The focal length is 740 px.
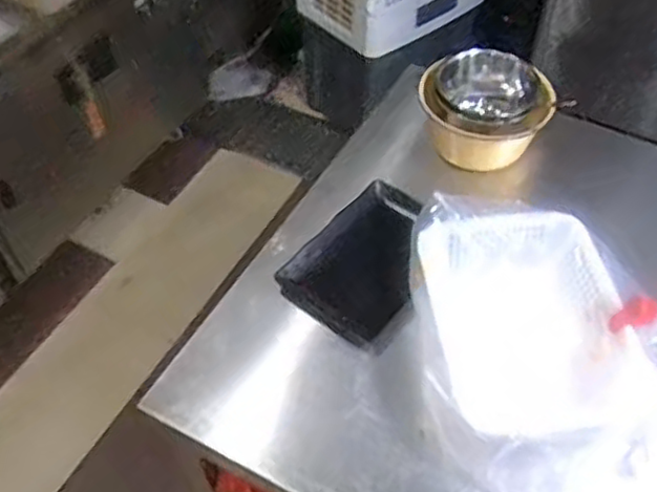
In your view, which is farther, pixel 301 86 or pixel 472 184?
pixel 301 86

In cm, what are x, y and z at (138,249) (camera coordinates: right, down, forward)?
(-53.5, 0.9, 209.8)

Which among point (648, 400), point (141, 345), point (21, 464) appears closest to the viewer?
point (648, 400)

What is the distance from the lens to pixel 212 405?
3.147 feet

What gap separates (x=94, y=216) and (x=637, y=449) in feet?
6.024

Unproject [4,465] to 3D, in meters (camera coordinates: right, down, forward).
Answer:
(-0.808, 0.549, 1.862)

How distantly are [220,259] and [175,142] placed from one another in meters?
0.692

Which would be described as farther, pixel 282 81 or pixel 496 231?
pixel 282 81

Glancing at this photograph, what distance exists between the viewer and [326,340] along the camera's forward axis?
39.60 inches

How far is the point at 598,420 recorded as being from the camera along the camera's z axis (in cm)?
88.7

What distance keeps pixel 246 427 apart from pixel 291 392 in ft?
0.234

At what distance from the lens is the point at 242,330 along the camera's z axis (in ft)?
3.359

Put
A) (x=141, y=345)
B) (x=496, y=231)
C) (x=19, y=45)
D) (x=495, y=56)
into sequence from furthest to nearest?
(x=141, y=345)
(x=19, y=45)
(x=495, y=56)
(x=496, y=231)

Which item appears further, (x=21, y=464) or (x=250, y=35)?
(x=250, y=35)

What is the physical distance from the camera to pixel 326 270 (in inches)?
42.54

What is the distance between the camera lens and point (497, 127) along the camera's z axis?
1191 millimetres

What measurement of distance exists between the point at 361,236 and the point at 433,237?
0.384 feet

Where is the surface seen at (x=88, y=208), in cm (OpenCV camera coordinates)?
(-76.2, -11.9, 237.6)

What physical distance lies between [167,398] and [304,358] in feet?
0.613

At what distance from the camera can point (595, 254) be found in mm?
998

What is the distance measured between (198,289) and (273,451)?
125.5 cm

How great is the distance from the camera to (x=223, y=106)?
266.7 centimetres

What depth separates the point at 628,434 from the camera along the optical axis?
2.888ft
